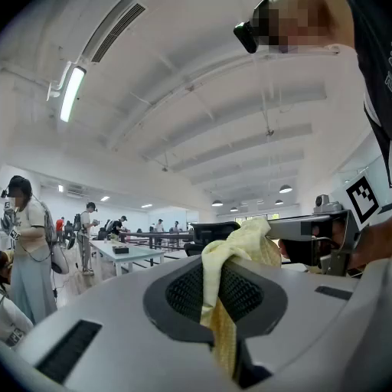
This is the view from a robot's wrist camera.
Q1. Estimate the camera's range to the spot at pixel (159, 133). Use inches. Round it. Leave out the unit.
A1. 124

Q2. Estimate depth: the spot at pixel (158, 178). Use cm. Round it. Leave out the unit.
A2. 480

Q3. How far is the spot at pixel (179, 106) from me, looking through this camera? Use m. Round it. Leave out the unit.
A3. 2.35

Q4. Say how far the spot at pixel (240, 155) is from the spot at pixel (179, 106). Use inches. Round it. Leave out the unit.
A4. 112

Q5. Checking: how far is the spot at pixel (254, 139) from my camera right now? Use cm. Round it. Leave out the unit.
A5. 330

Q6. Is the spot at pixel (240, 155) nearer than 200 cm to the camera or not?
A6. No.

